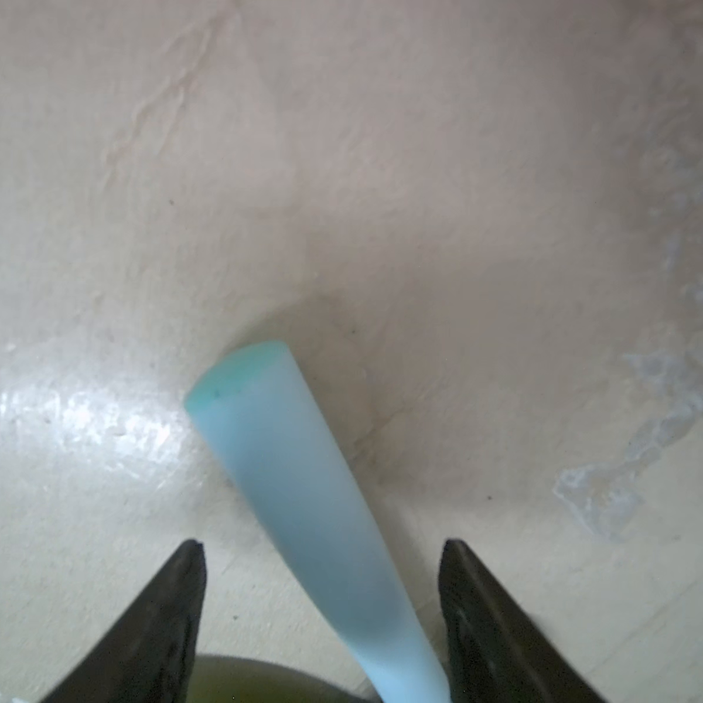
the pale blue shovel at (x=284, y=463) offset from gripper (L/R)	0.9 centimetres left.
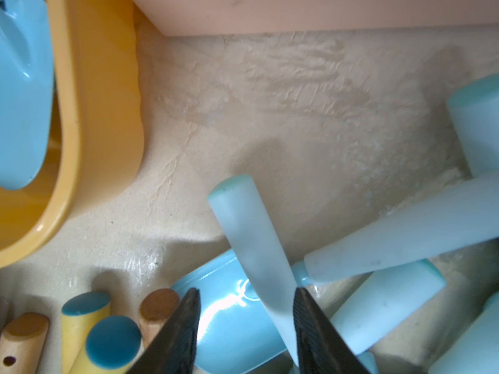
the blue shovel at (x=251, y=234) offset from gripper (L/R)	0.2 centimetres right.
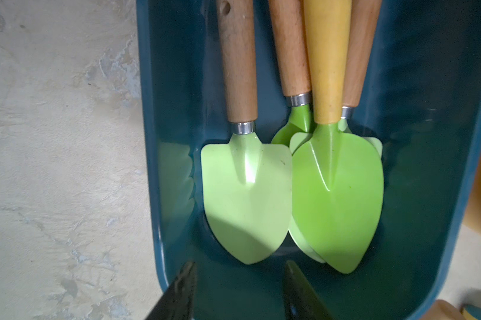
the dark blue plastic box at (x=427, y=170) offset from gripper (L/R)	10.8 centimetres right.
